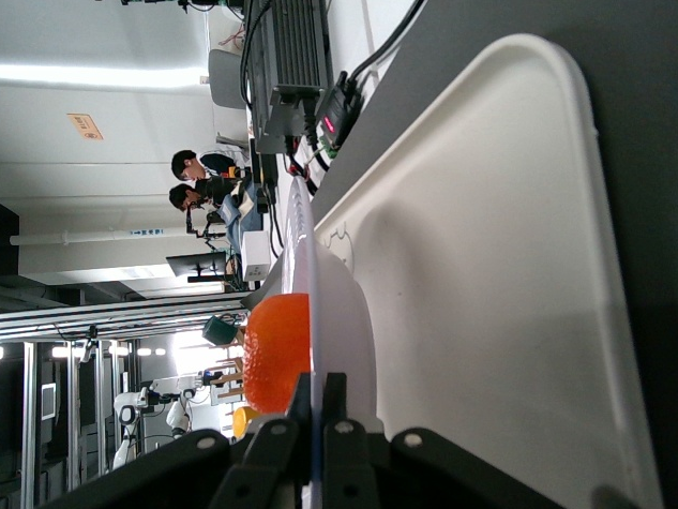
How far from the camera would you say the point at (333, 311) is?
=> It's about 17.5 cm away.
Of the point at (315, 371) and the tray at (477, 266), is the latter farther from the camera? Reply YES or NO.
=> YES
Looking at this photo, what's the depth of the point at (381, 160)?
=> I'd estimate 24.8 cm.
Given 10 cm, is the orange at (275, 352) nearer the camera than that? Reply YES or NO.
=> NO
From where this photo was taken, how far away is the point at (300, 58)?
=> The camera is 41.0 cm from the point at (300, 58).
